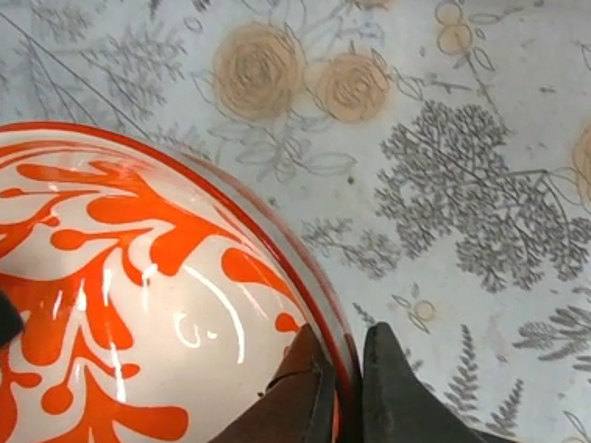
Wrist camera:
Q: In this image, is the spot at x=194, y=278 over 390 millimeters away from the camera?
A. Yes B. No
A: B.
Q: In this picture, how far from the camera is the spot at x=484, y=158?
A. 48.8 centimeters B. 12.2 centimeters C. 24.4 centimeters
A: C.
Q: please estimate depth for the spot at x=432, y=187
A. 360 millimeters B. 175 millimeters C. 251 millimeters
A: C.
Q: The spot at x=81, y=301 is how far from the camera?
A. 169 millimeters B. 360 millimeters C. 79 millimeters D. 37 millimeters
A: A.
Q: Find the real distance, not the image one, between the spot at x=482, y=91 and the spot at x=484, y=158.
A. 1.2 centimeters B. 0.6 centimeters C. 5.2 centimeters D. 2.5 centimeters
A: D.
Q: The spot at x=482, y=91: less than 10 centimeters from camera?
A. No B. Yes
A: A.
